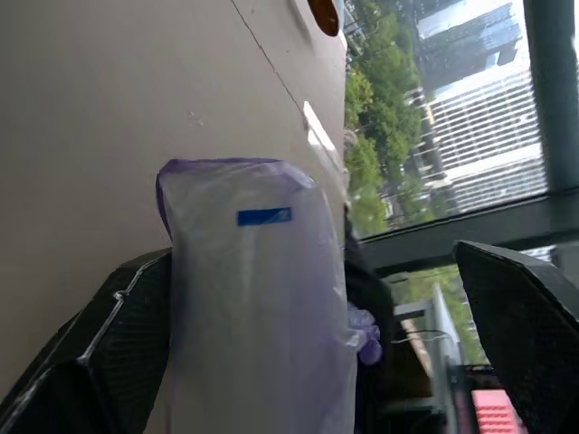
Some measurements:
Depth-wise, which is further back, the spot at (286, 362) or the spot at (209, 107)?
spot at (209, 107)

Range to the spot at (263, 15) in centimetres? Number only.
37.1

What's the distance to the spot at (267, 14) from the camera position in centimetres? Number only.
38.3

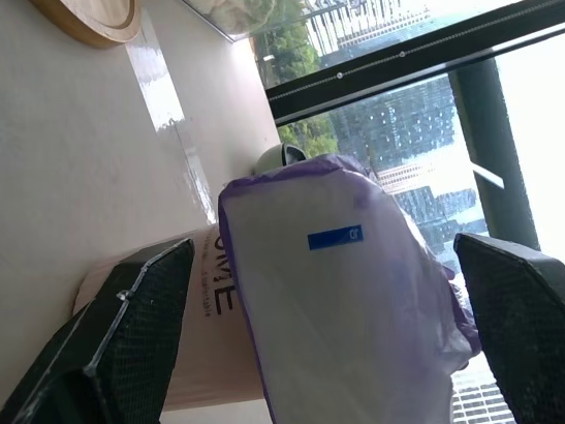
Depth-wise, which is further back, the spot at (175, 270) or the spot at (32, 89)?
spot at (32, 89)

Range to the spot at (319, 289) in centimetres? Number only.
9.9

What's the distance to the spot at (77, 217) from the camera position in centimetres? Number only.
18.0

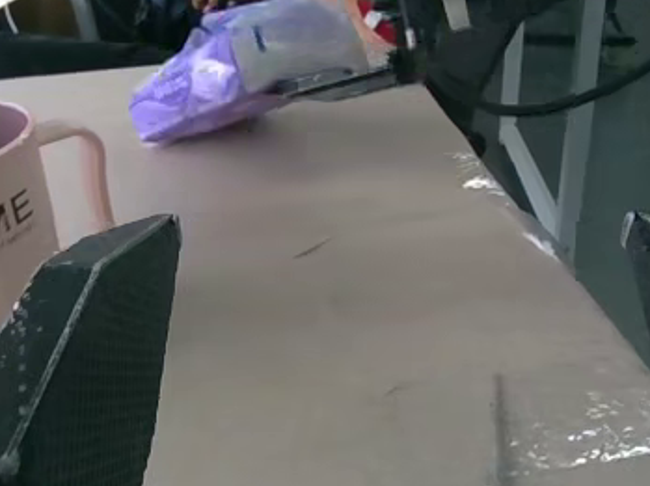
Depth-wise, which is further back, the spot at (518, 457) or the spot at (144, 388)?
spot at (518, 457)

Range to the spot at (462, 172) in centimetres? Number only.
42.7

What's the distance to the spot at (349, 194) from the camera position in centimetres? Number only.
41.2

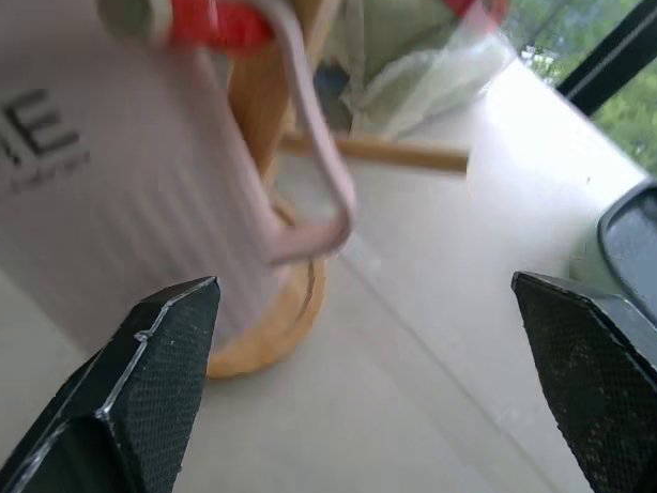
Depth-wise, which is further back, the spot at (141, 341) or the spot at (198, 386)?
spot at (198, 386)

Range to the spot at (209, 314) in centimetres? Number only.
9.4

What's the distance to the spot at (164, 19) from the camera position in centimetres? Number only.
7.4

